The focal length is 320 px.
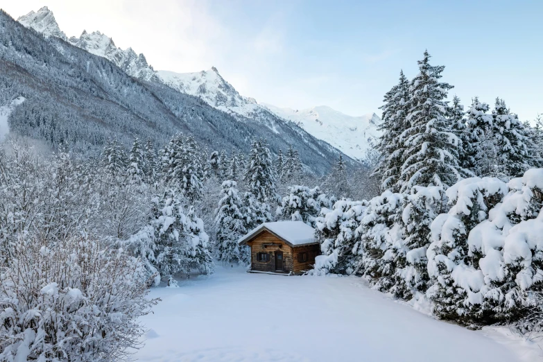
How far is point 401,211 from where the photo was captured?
666 inches

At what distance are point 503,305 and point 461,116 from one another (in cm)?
2051

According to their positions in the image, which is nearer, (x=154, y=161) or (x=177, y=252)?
(x=177, y=252)

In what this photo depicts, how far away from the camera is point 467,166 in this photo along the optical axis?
25.9 m

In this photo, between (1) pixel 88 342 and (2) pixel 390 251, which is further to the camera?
(2) pixel 390 251

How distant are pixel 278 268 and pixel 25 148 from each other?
65.3 ft

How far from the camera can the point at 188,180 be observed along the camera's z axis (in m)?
38.5

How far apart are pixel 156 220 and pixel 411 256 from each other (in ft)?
53.3

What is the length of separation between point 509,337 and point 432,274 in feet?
10.4

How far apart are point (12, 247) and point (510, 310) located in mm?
17807

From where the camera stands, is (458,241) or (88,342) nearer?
(88,342)

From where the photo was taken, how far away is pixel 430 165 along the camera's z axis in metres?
21.7

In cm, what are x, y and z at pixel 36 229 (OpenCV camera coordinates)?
(-894, 183, 1210)

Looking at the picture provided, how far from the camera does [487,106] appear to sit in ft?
86.1

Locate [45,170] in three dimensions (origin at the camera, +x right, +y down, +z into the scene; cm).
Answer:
(-1151, -55, 1620)

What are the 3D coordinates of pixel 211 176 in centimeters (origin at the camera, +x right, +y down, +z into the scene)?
(-902, -68, 4812)

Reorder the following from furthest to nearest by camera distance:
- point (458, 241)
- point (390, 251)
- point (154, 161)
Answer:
point (154, 161) → point (390, 251) → point (458, 241)

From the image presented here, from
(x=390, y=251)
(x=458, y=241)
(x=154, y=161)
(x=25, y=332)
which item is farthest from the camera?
(x=154, y=161)

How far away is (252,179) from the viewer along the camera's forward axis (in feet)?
126

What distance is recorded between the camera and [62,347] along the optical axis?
204 inches

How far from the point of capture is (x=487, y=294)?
10922 mm

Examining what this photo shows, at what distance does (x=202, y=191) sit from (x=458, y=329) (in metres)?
32.8

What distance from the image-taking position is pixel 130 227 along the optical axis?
2128 cm
